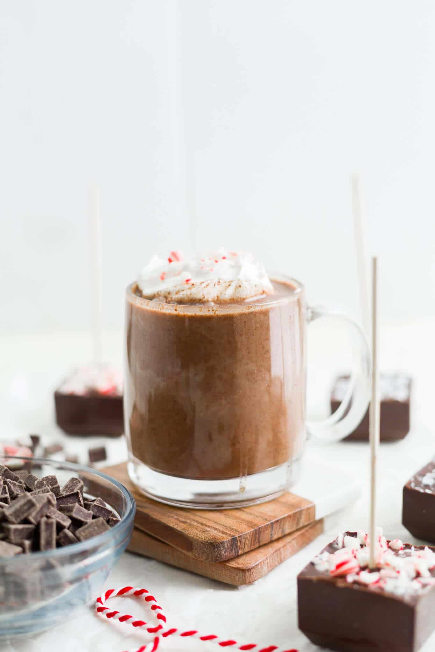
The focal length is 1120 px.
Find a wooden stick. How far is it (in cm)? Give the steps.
Location: (373, 416)
Opposite edges: (371, 568), (373, 257)
Apparent size = √((373 - 371)² + (568 - 257)²) = 311 px
Real size ≈ 12.5 cm
Depth = focal length × real size / apparent size = 1120 × 12.5 / 311 = 45.0 cm
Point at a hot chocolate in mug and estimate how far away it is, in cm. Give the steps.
Location: (223, 381)
Opposite edges: (218, 251), (229, 506)
Apparent size = √((229 - 218)² + (506 - 251)²) = 255 px
Real size ≈ 11.8 cm
Depth = focal length × real size / apparent size = 1120 × 11.8 / 255 = 51.8 cm
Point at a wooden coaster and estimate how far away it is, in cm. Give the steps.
Location: (217, 523)
Opposite edges: (137, 517), (319, 515)
Apparent size = √((319 - 137)² + (517 - 515)²) = 182 px
Real size ≈ 8.4 cm
Depth = focal length × real size / apparent size = 1120 × 8.4 / 182 = 51.7 cm
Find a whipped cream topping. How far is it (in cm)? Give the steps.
Location: (203, 278)
Opposite edges: (137, 281), (267, 276)
Apparent size = √((267 - 137)² + (281 - 276)²) = 130 px
Real size ≈ 6.1 cm
Depth = focal length × real size / apparent size = 1120 × 6.1 / 130 = 52.6 cm
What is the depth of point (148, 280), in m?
0.532
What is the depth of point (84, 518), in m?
0.477
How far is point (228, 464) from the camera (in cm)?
51.6
